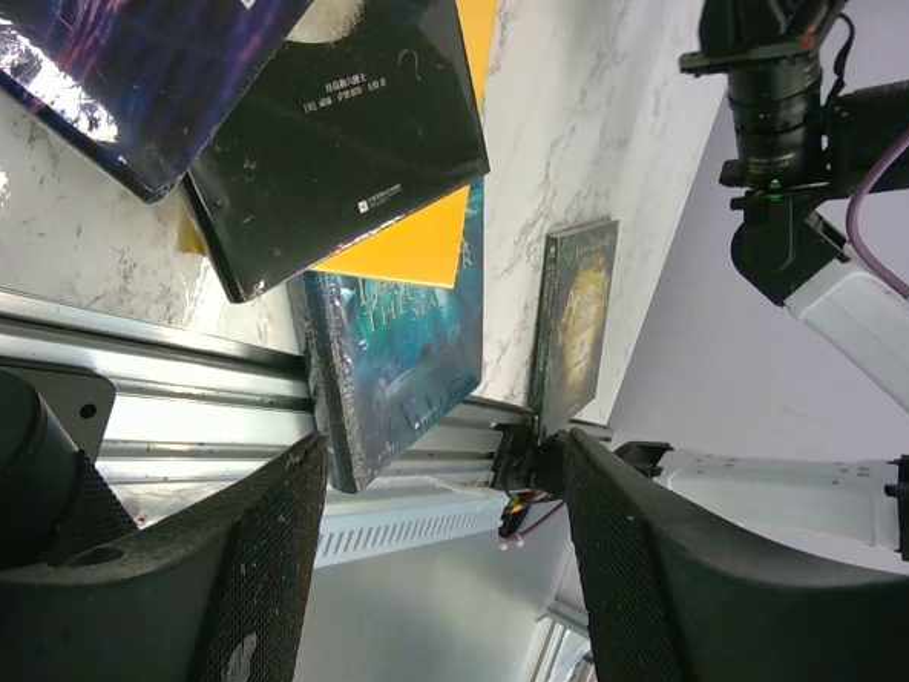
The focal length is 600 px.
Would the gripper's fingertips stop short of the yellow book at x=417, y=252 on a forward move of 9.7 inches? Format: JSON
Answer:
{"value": false}
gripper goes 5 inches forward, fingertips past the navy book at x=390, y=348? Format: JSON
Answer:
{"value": false}
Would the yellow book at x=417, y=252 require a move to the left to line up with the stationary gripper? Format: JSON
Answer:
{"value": false}
